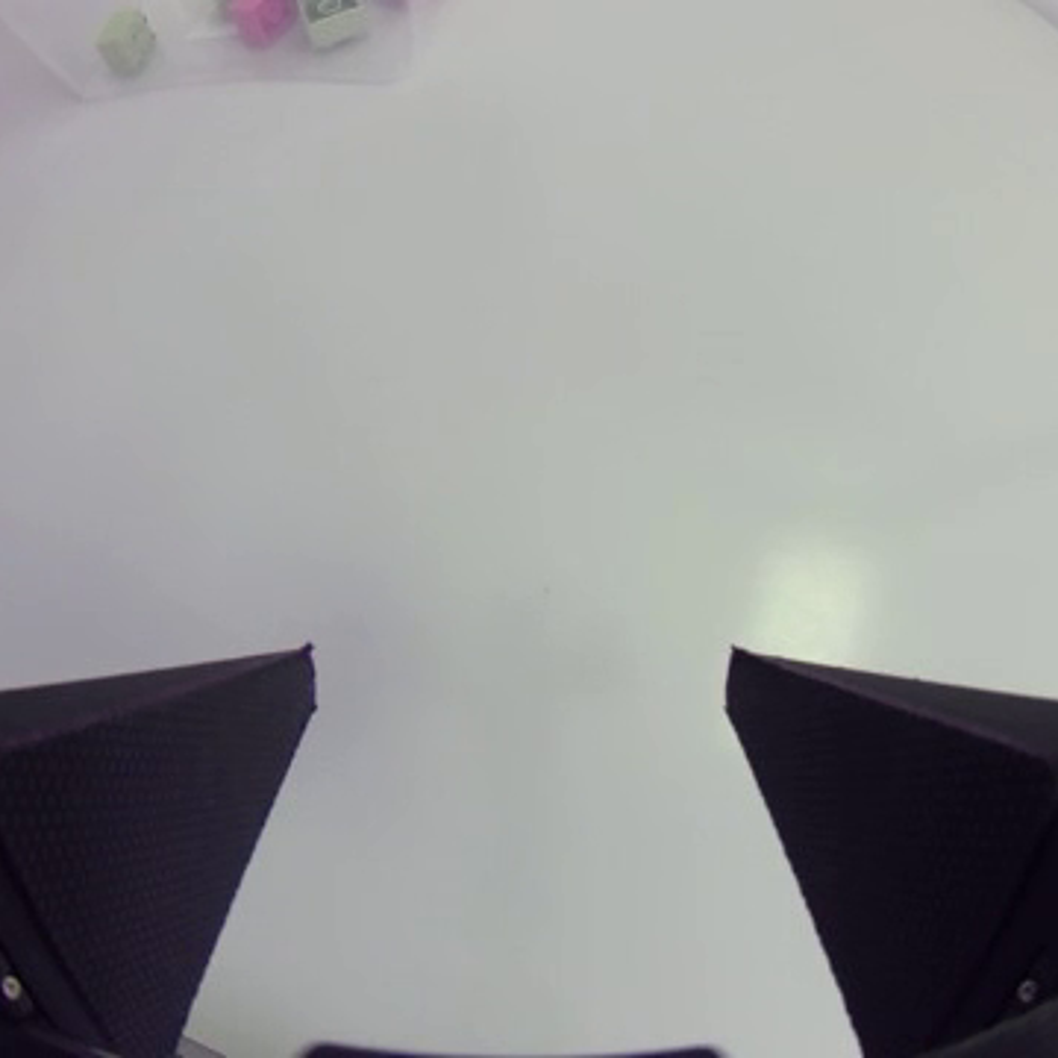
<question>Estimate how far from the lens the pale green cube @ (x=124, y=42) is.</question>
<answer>25.3 cm</answer>
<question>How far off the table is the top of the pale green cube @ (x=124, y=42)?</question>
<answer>6.1 cm</answer>
